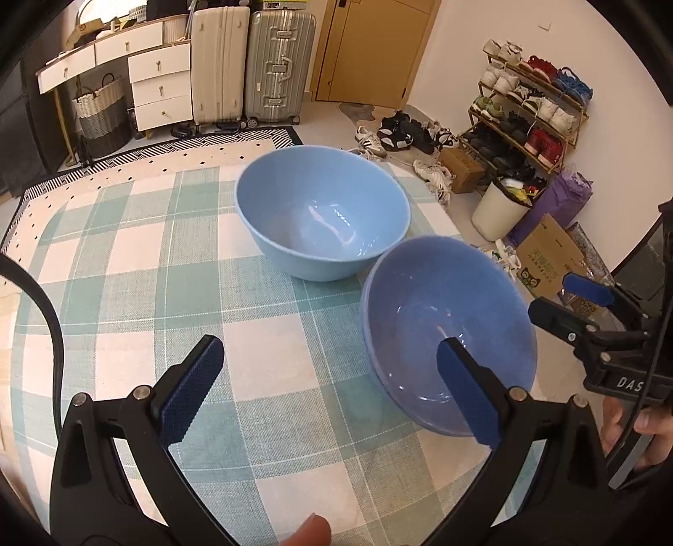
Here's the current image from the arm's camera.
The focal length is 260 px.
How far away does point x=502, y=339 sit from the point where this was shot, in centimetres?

Estimated at 23.3 centimetres.

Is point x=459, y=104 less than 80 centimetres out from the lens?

no

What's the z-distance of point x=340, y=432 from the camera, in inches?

Estimated at 8.6 inches.

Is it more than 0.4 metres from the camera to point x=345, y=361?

no

